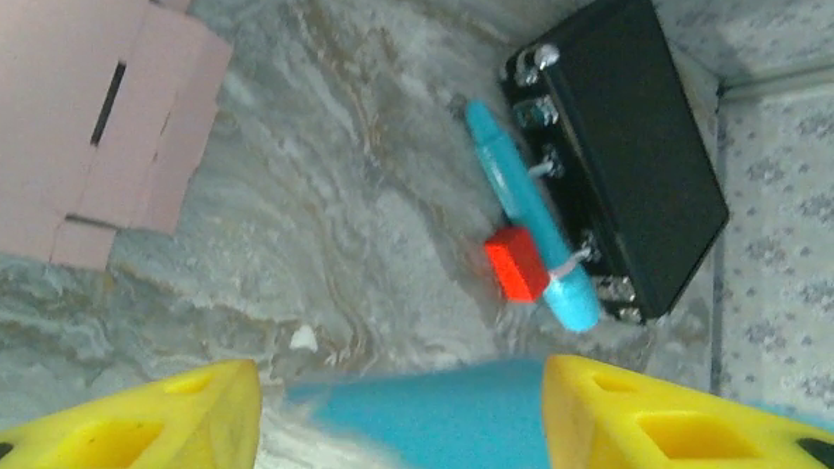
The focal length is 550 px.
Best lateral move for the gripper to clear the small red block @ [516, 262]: left.
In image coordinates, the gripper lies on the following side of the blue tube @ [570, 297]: left.
